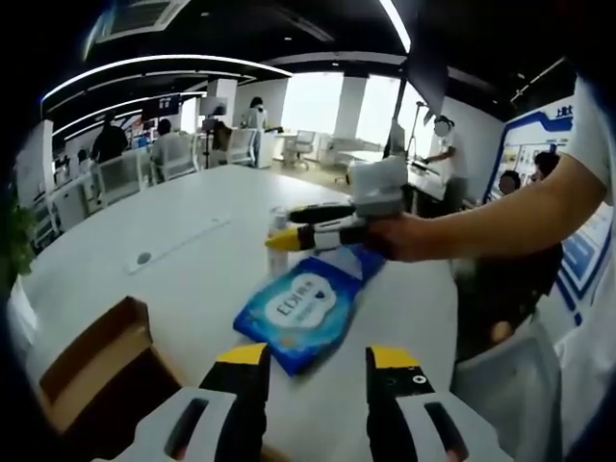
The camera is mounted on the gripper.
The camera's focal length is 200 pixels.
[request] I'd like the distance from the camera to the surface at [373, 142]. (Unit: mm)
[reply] 3913 millimeters
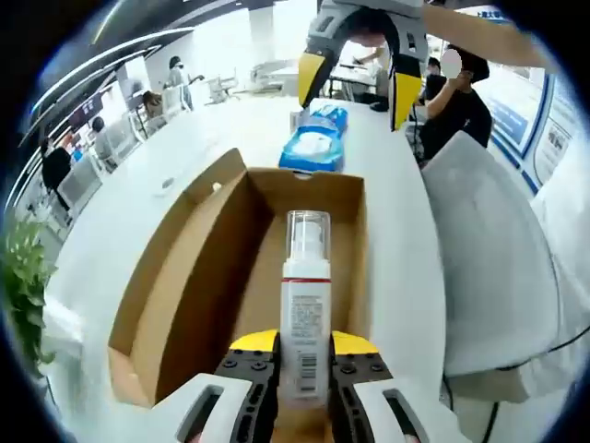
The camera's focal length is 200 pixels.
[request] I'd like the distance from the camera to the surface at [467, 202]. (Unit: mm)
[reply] 249 millimeters
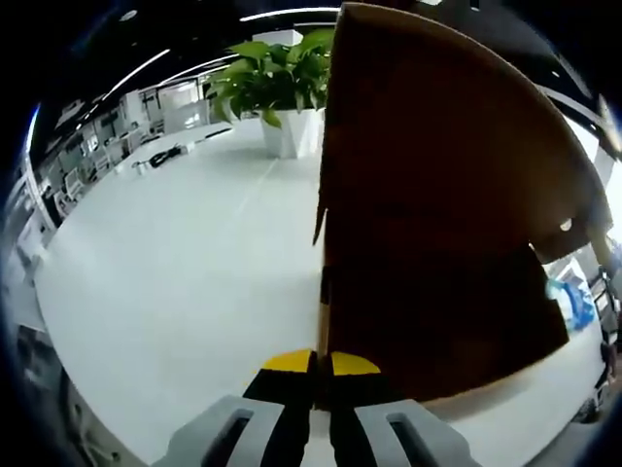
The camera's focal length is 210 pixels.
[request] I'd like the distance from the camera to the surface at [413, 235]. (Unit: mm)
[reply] 186 millimeters
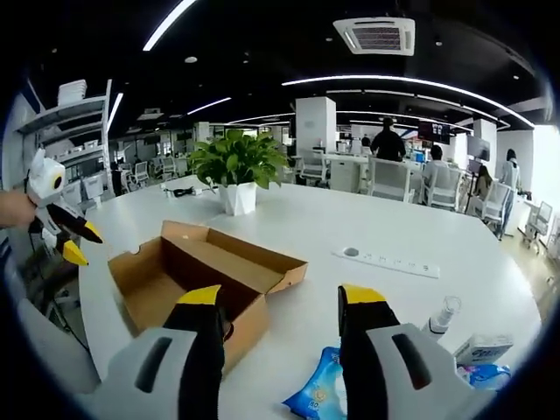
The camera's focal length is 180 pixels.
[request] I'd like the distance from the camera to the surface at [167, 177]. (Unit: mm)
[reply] 5201 millimeters
